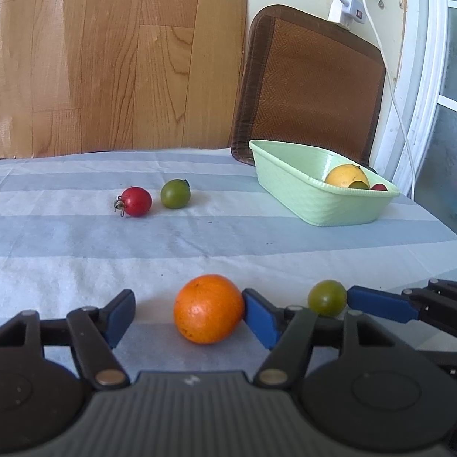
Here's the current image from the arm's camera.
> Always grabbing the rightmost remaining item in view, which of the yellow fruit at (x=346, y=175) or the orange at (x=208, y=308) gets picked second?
The orange
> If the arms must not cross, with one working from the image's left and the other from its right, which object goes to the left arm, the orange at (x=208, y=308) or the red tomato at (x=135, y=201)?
The red tomato
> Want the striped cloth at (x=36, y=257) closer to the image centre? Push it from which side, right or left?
Left
